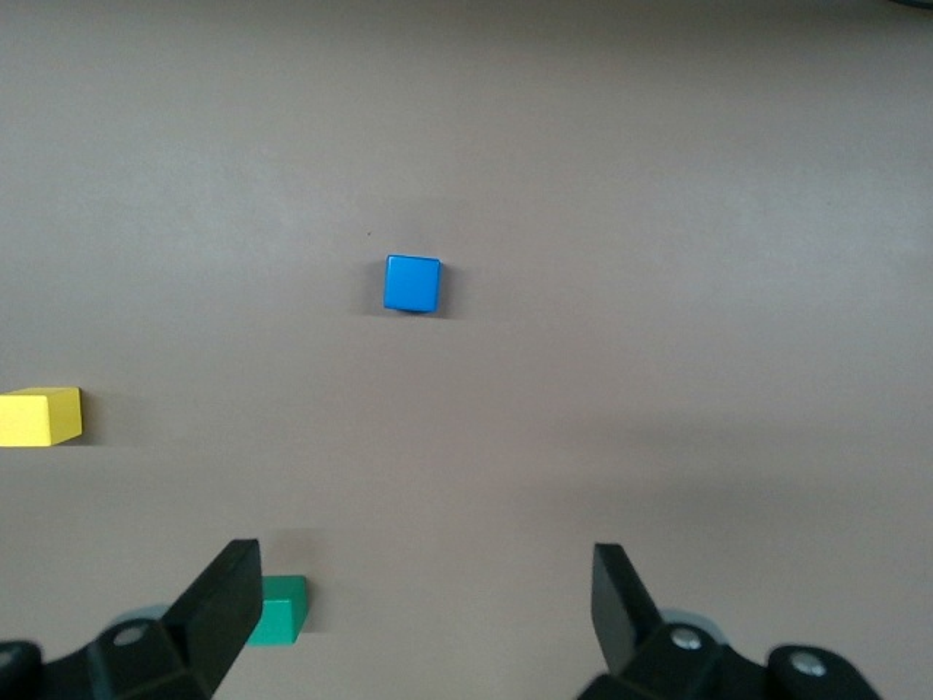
(1) Find the left/right offset of the blue block located at (413, 277) relative to the tips of the gripper.
[1] 3.9 centimetres right
[2] 3.9 centimetres left
Solution: 2
(2) fingertips to the blue block located at (413, 277), forward component along the gripper's pointing direction only?
[1] 72.9 centimetres
[2] 37.5 centimetres
[3] 141.8 centimetres
Solution: 2
(3) In the wrist camera's image, what's the vertical gap between the blue block located at (413, 277) and the gripper's pointing direction?
[1] 8.6 centimetres up
[2] 8.6 centimetres down
Solution: 1
